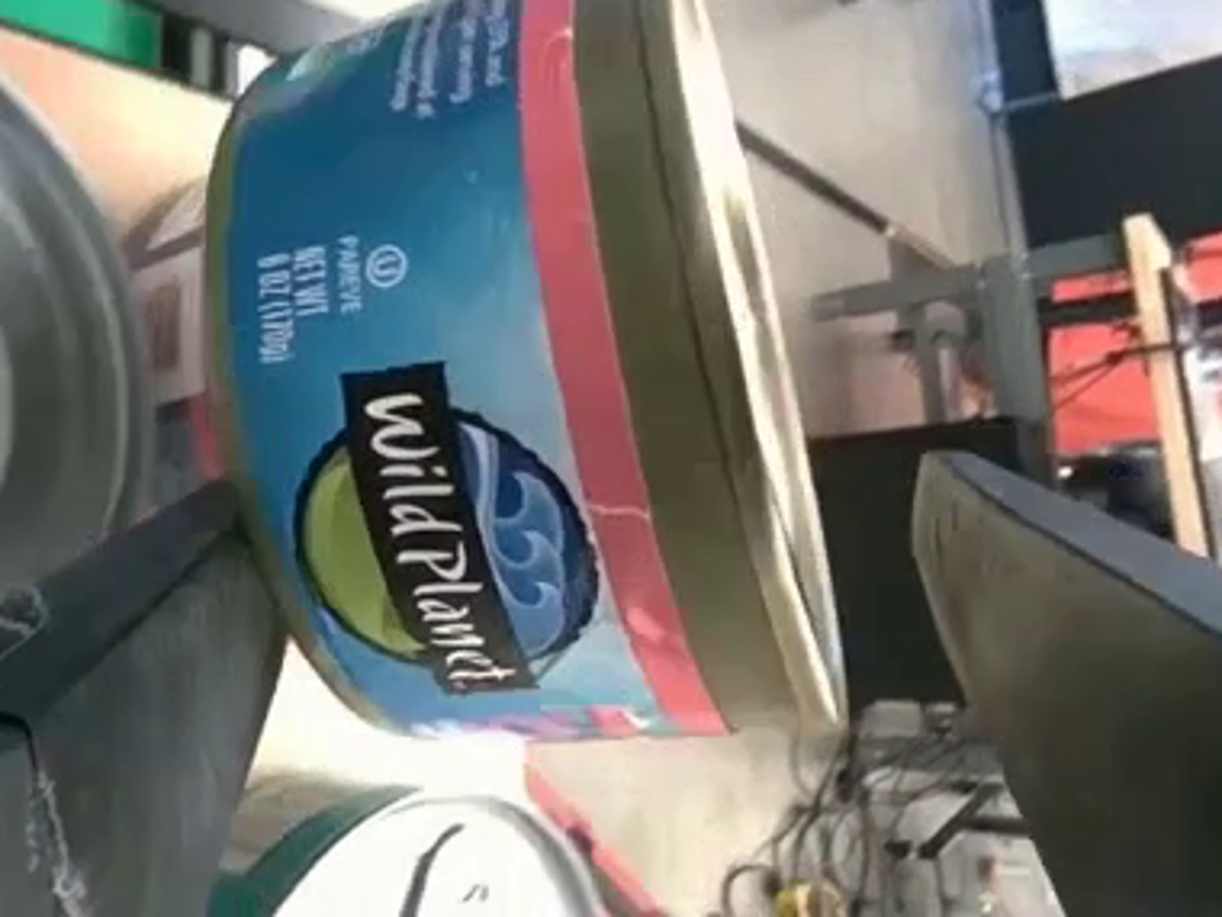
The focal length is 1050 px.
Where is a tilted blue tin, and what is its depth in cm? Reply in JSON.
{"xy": [480, 339], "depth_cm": 8.4}
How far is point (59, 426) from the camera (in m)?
0.116
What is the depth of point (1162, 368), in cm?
238.7
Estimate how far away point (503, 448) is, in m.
0.085
